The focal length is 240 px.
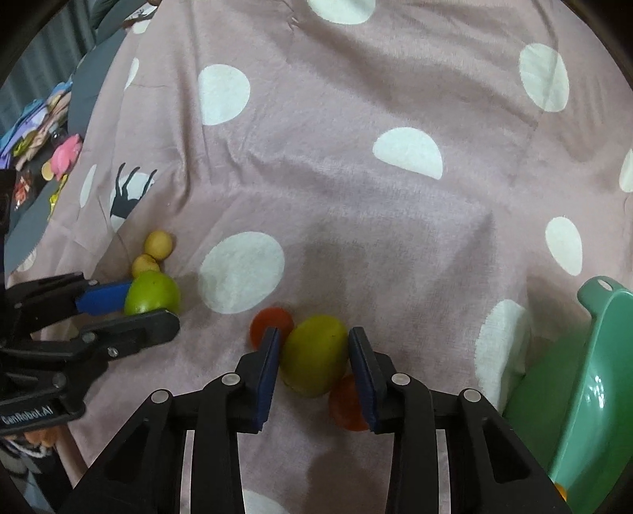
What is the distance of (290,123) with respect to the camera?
7.62 inches

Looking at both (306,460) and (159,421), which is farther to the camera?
(306,460)

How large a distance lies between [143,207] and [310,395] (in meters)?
0.204

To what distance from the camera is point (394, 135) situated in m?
0.196

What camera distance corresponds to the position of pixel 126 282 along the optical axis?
117 mm

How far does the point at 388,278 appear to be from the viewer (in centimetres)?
15.6

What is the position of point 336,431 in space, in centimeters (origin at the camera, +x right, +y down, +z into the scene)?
(1.2, 8.9, 11.3)

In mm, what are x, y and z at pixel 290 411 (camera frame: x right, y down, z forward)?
(-14, 80, 122)

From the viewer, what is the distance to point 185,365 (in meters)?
0.140

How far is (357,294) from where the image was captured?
0.155 metres

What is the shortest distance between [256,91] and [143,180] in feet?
0.492

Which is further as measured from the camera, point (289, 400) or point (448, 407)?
point (289, 400)

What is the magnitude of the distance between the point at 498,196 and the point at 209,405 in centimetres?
27.1

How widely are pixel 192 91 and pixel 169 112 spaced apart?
0.033m

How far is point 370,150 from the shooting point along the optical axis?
0.639 feet

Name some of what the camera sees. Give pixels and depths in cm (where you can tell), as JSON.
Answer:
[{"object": "yellow-green fruit", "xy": [315, 356], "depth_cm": 10.9}, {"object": "pink cloth", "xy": [356, 119], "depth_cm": 19.6}, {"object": "red tomato", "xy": [271, 322]}, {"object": "green bowl", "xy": [594, 395]}]

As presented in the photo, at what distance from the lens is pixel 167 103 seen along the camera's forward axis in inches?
7.15

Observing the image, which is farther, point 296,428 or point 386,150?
point 386,150
